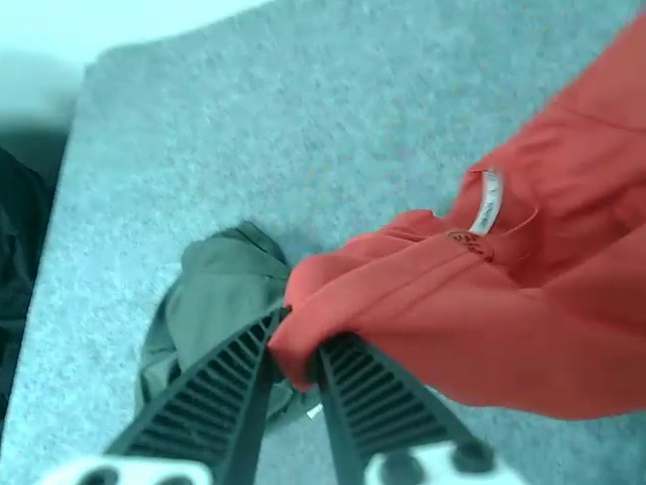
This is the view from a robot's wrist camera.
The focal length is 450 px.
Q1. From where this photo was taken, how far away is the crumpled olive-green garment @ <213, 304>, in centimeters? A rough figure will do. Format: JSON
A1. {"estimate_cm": 29}

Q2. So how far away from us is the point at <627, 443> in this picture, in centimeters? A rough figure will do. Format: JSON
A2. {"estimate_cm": 25}

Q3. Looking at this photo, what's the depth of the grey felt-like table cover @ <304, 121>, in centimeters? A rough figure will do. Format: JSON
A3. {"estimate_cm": 41}

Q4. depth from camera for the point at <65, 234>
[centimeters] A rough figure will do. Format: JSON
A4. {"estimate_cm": 49}

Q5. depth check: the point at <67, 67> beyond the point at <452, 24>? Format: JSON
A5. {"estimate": true}

